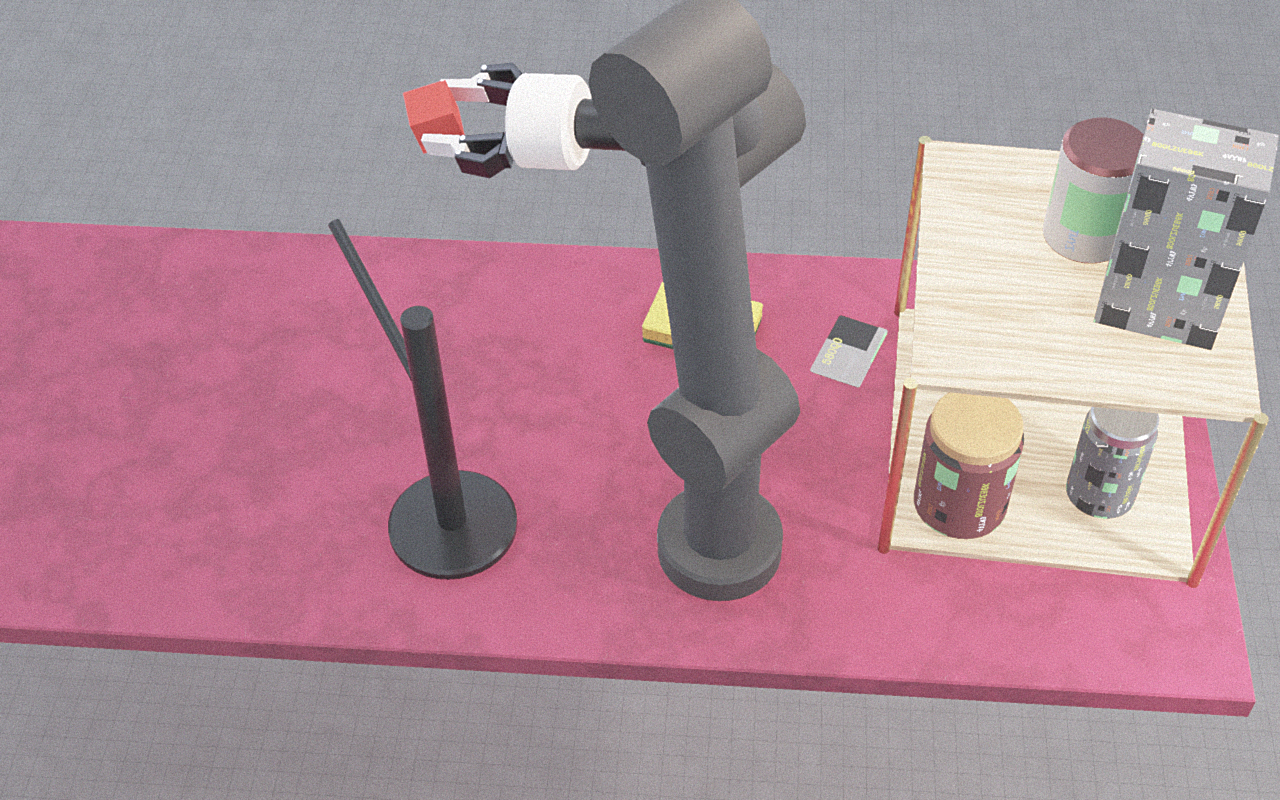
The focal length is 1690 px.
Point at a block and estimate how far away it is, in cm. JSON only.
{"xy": [433, 111], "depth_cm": 144.9}
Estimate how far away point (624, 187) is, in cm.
289.5
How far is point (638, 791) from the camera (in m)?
2.169
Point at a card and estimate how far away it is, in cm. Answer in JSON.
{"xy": [849, 351], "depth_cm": 173.6}
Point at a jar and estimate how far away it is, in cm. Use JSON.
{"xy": [1111, 461], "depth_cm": 151.7}
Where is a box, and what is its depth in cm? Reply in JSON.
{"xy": [1186, 227], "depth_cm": 132.5}
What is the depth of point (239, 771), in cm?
219.7
